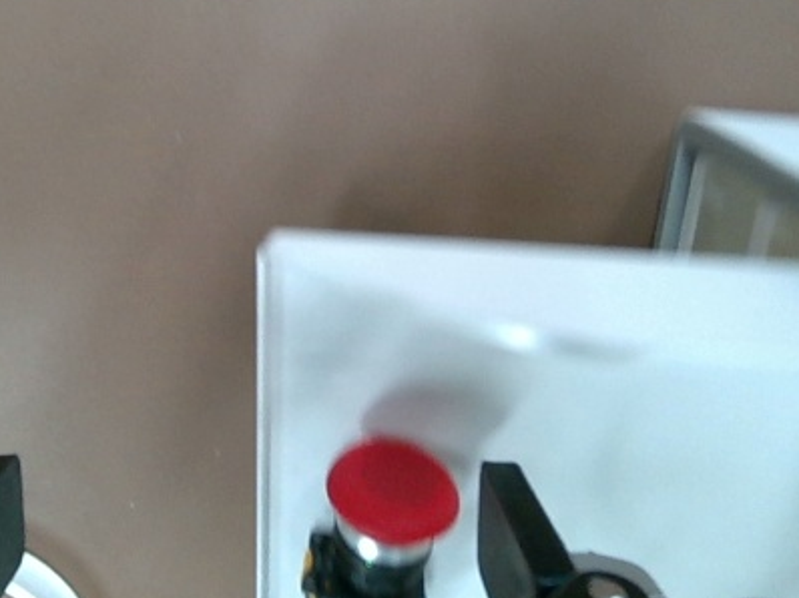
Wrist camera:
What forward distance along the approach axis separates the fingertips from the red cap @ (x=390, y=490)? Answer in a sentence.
The forward offset of the red cap @ (x=390, y=490) from the gripper's fingertips along the gripper's pointing direction is 2.2 in.
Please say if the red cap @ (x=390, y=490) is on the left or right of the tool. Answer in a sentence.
To grasp the red cap @ (x=390, y=490), the jaws have to slide right.
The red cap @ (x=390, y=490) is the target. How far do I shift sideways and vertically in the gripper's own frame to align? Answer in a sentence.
To center the red cap @ (x=390, y=490) on the tool axis, the gripper moves 1.4 in to the right and 1.2 in down.
